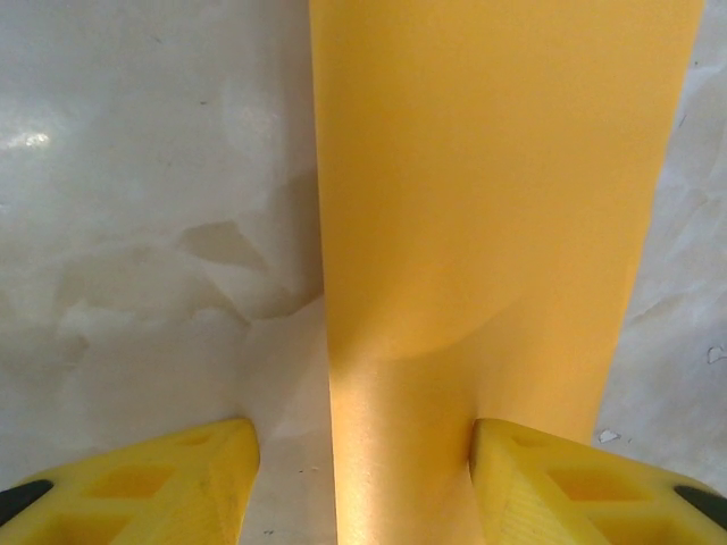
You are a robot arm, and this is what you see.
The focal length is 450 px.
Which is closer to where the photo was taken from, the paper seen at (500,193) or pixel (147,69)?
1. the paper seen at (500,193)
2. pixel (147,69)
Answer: 2
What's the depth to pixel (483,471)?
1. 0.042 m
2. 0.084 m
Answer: 2
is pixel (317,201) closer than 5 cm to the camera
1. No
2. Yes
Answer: 1
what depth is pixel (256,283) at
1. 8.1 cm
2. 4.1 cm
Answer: 1
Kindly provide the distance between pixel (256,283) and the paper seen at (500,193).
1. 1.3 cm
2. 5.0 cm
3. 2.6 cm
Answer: 2
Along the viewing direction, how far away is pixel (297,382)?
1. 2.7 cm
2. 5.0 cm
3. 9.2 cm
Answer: 3
